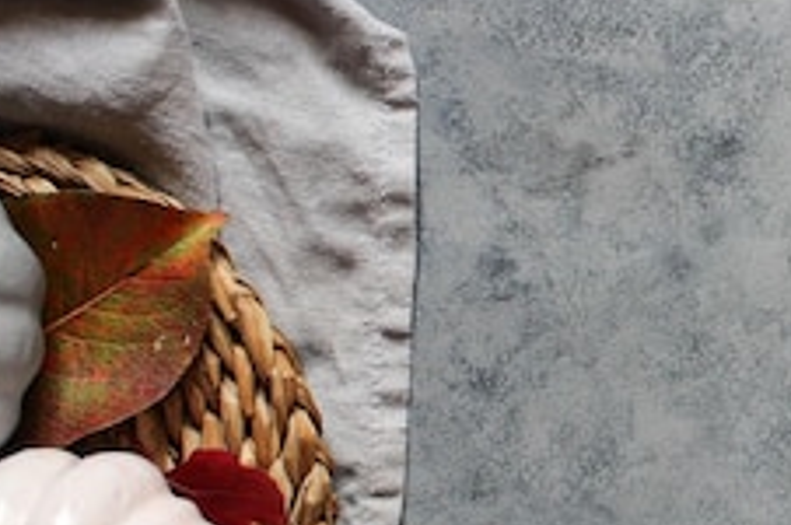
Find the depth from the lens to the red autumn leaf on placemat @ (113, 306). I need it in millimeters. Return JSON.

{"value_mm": 683}

